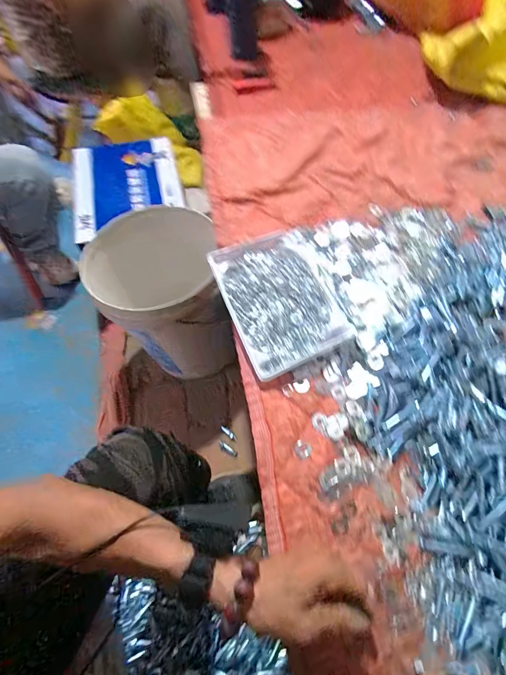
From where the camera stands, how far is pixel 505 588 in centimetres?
32.1

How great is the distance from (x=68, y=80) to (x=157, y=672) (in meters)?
1.487

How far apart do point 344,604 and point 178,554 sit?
16.6 cm

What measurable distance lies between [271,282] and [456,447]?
0.348 metres

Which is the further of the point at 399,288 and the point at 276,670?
the point at 276,670

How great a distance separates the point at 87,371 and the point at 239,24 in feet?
3.300

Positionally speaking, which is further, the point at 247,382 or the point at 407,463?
the point at 247,382

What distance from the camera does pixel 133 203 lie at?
98.2 centimetres

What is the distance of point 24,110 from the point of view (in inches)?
47.08

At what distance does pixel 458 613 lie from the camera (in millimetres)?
330

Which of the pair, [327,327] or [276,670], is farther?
[276,670]

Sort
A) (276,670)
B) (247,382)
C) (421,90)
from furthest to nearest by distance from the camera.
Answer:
1. (421,90)
2. (276,670)
3. (247,382)

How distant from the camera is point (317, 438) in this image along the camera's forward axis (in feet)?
1.463

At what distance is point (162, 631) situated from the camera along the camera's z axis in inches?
26.22

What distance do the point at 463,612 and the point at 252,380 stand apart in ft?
1.199

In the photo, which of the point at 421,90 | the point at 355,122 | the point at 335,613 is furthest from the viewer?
the point at 355,122

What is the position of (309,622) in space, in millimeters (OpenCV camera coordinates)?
(54, 262, 290)

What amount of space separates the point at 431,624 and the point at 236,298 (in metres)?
0.479

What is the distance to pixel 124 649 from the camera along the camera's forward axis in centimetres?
66.0

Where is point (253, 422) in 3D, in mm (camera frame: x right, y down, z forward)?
(7, 119, 466)

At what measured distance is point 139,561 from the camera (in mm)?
315

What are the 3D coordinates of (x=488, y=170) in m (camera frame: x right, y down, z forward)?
(0.464, -0.322, 0.629)

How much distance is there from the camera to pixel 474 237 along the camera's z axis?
0.551m
